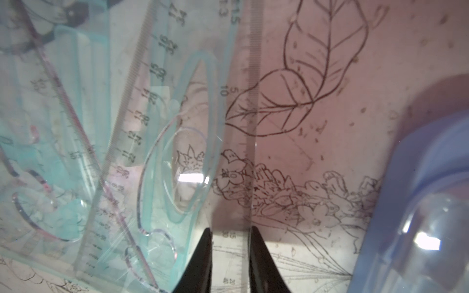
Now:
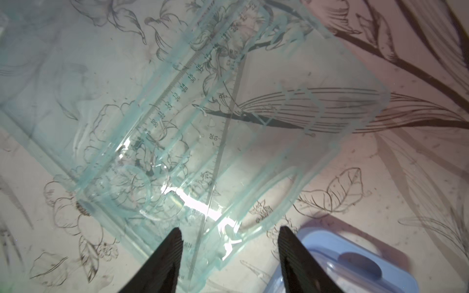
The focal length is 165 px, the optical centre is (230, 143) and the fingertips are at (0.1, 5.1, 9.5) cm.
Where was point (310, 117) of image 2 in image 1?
out of view
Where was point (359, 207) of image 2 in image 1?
[371, 56]
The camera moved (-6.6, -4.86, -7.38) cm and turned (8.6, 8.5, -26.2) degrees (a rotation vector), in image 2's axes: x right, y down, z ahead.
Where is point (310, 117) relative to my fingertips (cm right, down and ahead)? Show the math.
Match in image 1: out of view, so can't triangulate
Depth: about 14.2 cm
Right of the camera = (x - centre x) * depth / focal length = (310 - 230) * 14.2 / 165 = 6.9 cm
Down from the camera = (y - centre y) * depth / focal length = (117 - 143) * 14.2 / 165 = -2.2 cm
From the fingertips = (right, down, depth) - fingertips = (6.9, -2.2, 14.2) - (0.1, 5.1, 9.5) = (6.8, -7.3, 4.7) cm
Between the fingers? no
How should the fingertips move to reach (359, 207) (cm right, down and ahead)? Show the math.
Match in image 1: (371, 56)
Lens distortion: small, but non-square pixels can throw off triangulation
Depth: about 14.7 cm
Right of the camera: about 11.6 cm
Down from the camera: about 5.3 cm
From the fingertips = (right, down, depth) - fingertips = (11.6, 5.3, 14.7) - (0.1, 5.1, 9.5) = (11.5, 0.2, 5.2) cm
Between the fingers? no
